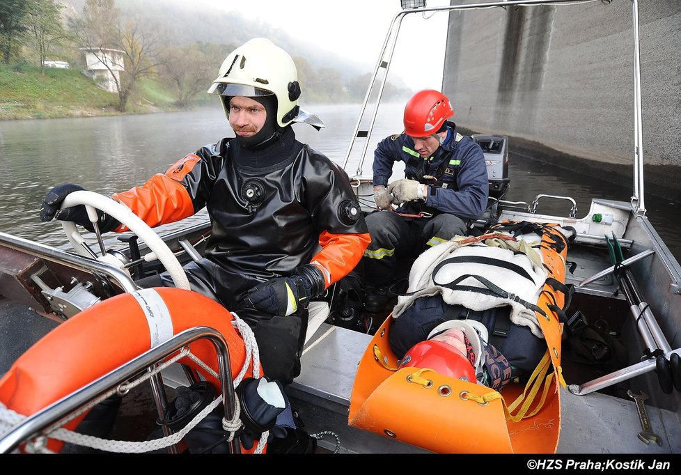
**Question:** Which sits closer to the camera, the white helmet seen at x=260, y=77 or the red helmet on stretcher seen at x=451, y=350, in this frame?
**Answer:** the red helmet on stretcher

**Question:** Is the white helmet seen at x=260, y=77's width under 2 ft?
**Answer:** yes

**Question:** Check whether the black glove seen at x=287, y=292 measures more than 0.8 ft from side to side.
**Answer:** no

